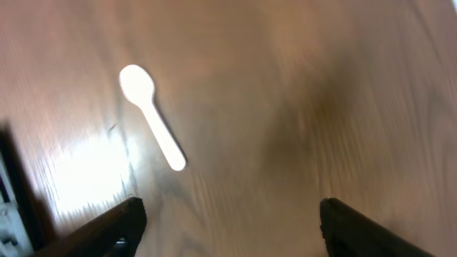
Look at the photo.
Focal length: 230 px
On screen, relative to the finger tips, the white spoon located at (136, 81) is higher.
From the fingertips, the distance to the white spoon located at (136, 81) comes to 11 in.
